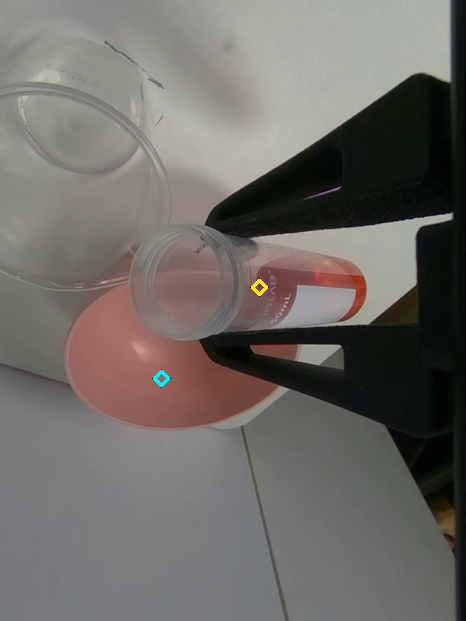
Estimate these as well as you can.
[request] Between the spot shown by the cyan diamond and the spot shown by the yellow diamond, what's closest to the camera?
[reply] The spot shown by the yellow diamond.
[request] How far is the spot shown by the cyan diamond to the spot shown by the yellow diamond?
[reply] ~0.225m.
